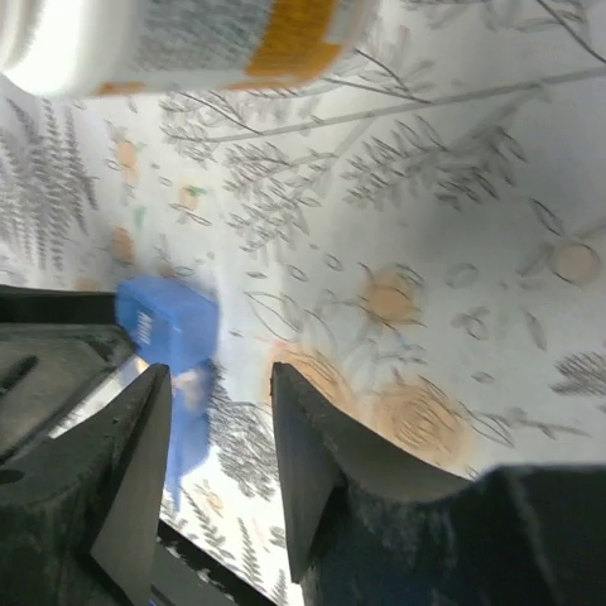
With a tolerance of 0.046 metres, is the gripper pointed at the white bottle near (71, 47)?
no
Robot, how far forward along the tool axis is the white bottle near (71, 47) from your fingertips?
0.013 metres from the fingertips.
